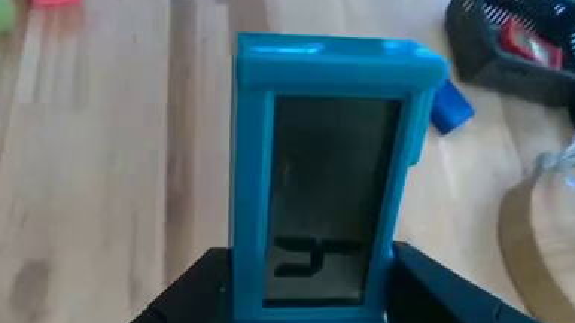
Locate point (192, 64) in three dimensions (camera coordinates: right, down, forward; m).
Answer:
(-0.066, -0.067, 0.335)

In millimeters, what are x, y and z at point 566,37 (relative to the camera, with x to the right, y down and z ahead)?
(287, -127, 511)

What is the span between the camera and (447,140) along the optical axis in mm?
406

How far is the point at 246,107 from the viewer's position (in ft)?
0.25

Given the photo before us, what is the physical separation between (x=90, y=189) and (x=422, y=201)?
9.14 inches

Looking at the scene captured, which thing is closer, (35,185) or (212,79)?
(35,185)

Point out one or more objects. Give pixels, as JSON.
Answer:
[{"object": "dark window", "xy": [323, 195]}]

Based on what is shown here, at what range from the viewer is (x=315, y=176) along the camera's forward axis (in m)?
0.09

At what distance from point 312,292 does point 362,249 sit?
14mm

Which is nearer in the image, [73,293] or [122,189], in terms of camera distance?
[73,293]

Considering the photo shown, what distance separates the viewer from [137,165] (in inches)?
11.16

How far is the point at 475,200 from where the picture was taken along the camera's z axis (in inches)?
15.23

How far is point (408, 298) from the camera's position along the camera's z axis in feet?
0.28

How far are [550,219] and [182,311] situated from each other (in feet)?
1.17

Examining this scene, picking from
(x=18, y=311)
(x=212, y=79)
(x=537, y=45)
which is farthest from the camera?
(x=537, y=45)

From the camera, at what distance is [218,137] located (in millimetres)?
315

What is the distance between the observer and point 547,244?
1.139 feet

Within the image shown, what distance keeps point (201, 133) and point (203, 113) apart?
1.5 centimetres
